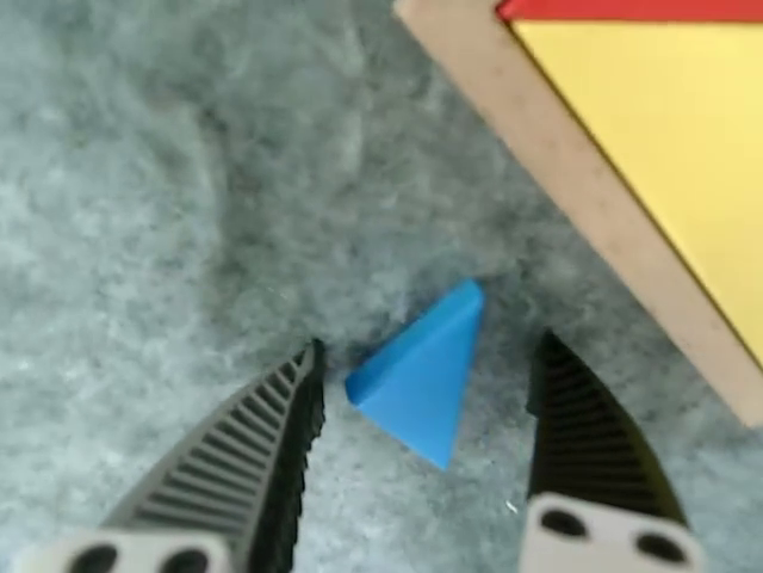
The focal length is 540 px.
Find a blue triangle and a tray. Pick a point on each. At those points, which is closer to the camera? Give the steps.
Blue triangle: at (422, 382), depth ≈ 11.6 cm
Tray: at (577, 178), depth ≈ 9.5 cm
Compare the depths: 9.5 < 11.6
Closer to the camera: tray
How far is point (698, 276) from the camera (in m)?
0.109
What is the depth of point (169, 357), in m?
0.119
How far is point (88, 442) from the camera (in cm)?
13.3
